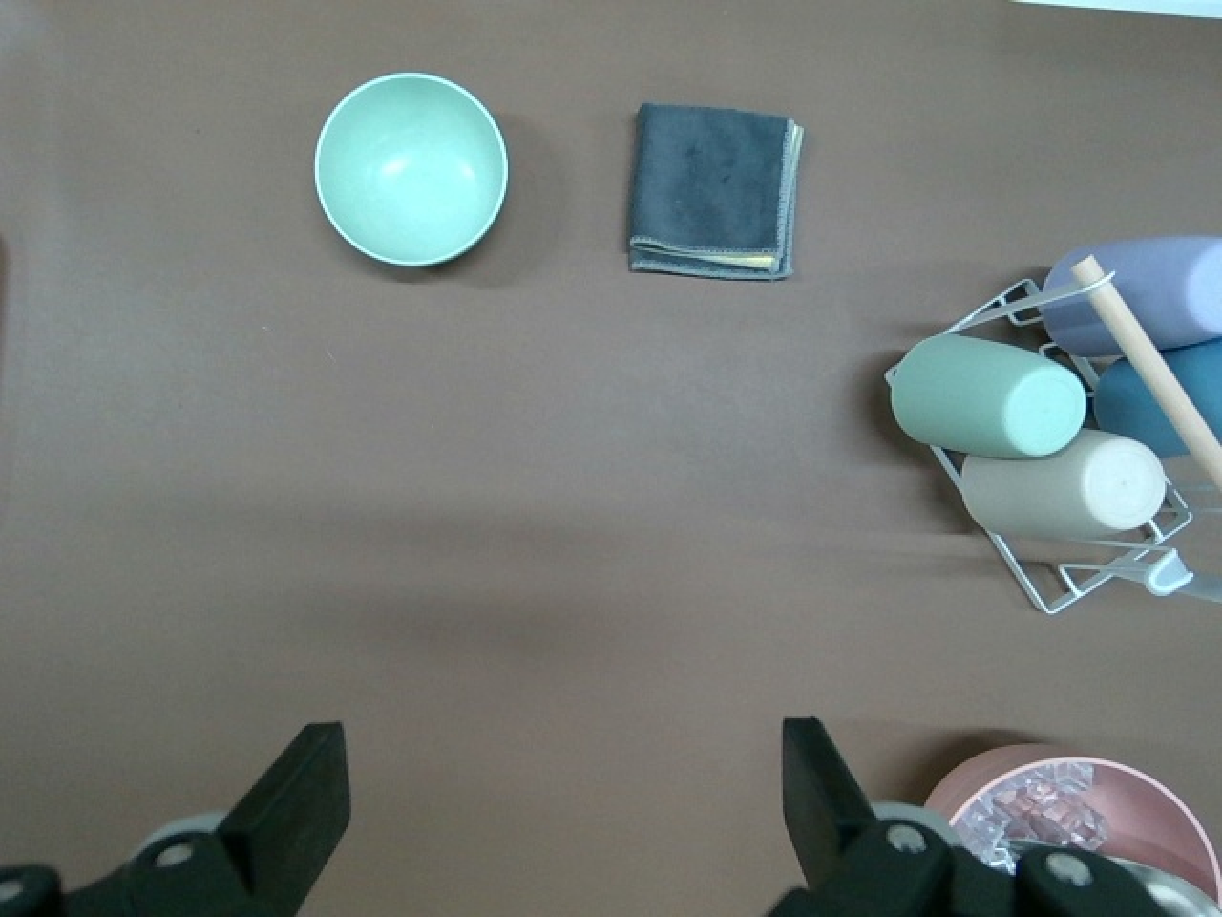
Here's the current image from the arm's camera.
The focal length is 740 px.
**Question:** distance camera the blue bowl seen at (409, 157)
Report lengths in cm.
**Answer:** 55.3

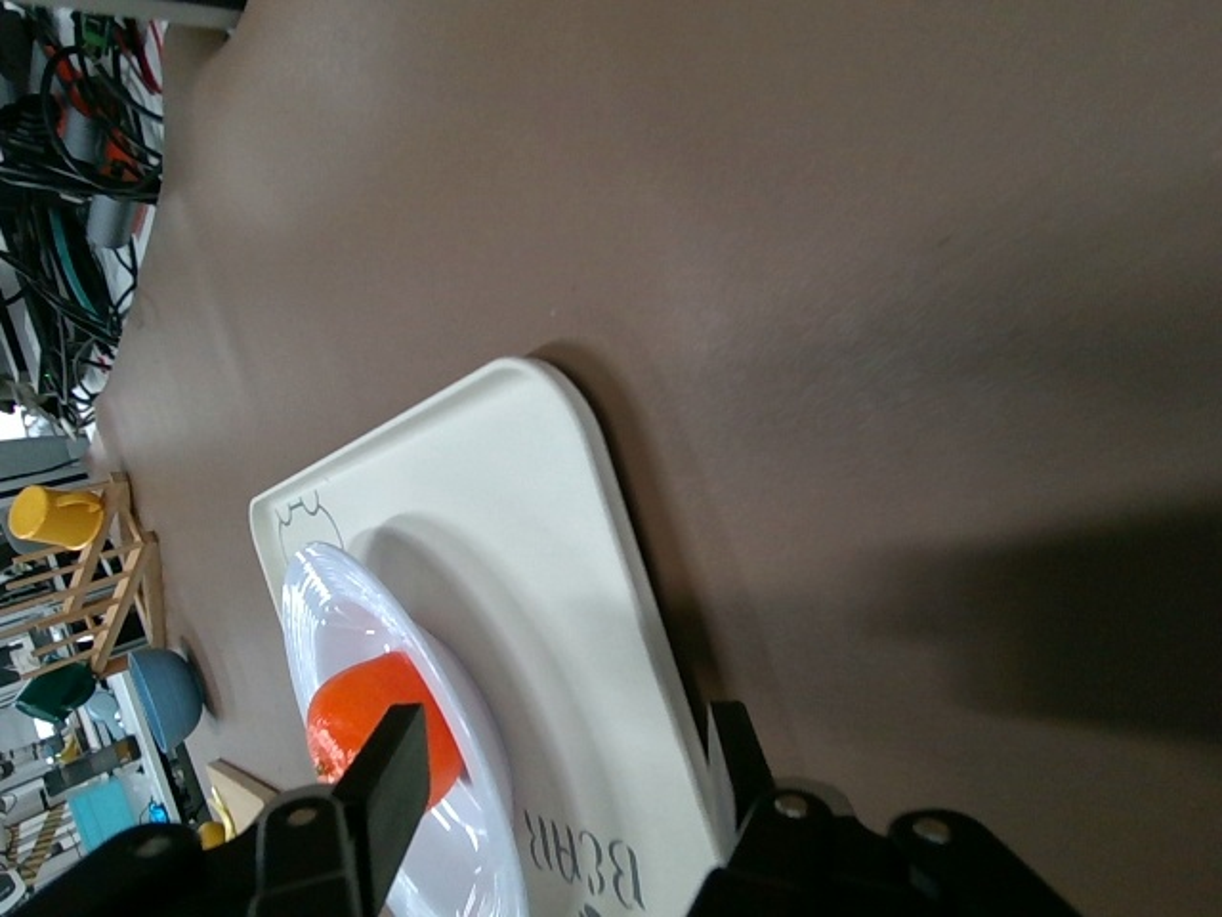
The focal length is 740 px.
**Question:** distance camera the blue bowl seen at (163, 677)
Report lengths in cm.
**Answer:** 89.7

